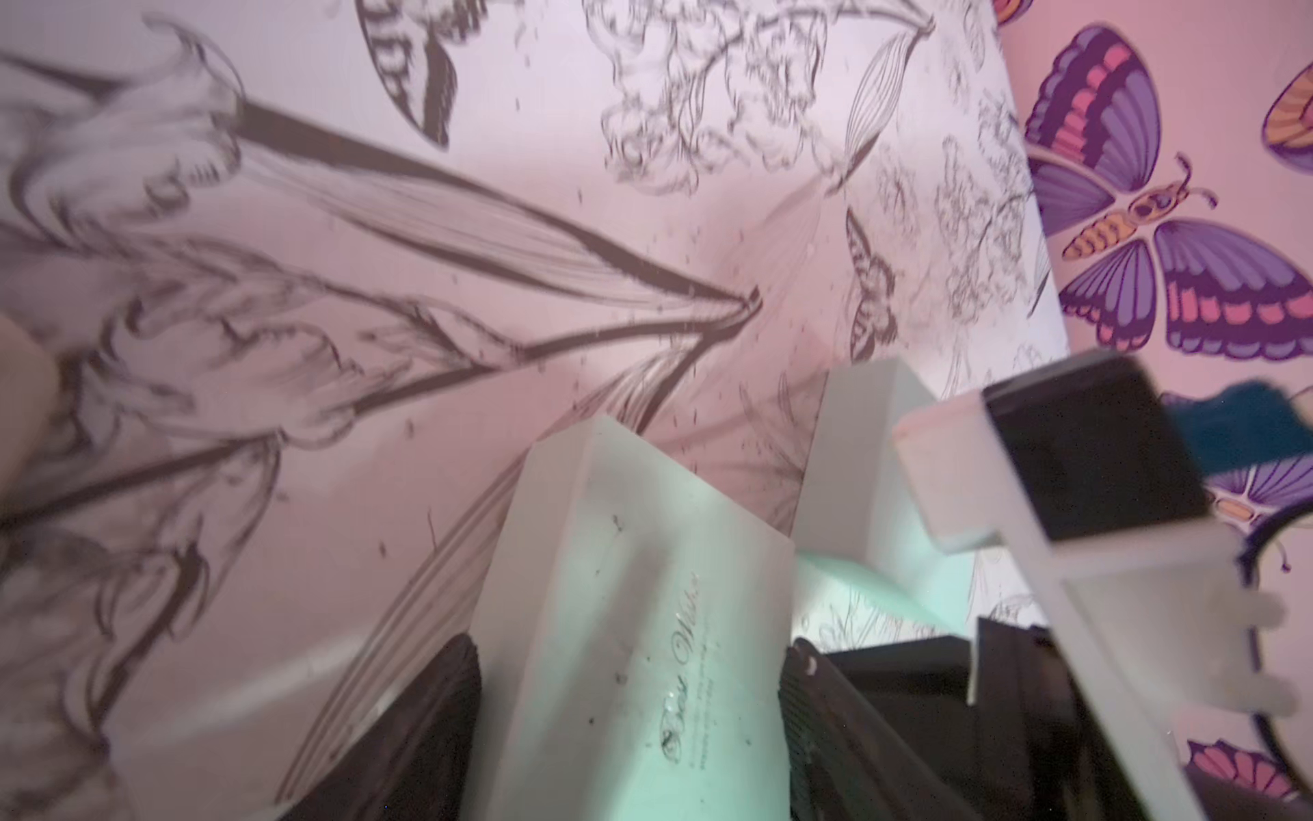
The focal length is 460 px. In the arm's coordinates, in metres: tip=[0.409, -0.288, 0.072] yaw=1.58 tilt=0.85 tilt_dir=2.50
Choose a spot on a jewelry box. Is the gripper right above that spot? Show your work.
Jewelry box: pixel (640, 624)
Where the gripper would land: (618, 655)
Gap right in the image ~ 0.007 m
Gap up in the image ~ 0.004 m
Image right, in the arm's axes = (cos(yaw), sin(yaw)) = (cos(1.58), sin(1.58)) = (-0.009, 1.000)
Image up, in the arm's axes = (-sin(yaw), cos(yaw)) = (-1.000, -0.009)
Move = gap right * image right + gap up * image up = 0.007 * (-0.009, 1.000) + 0.004 * (-1.000, -0.009) = (-0.004, 0.007) m
New position = tip + move = (0.409, -0.288) + (-0.004, 0.007) = (0.405, -0.281) m
Distance to move = sqrt((-0.004)**2 + 0.007**2) = 0.008 m
Lined up (within 0.02 m)? 0.008 < 0.02, so yes
